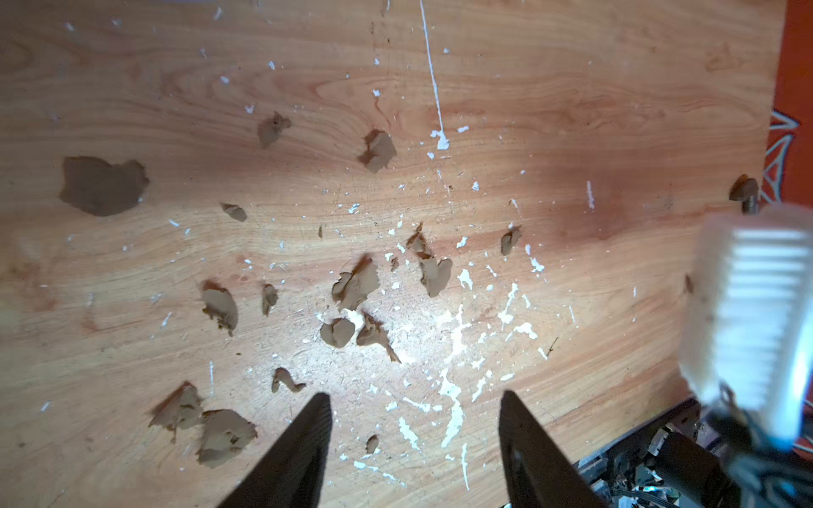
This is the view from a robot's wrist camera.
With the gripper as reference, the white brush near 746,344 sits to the right.
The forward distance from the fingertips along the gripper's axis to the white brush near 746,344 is 2.9 centimetres.
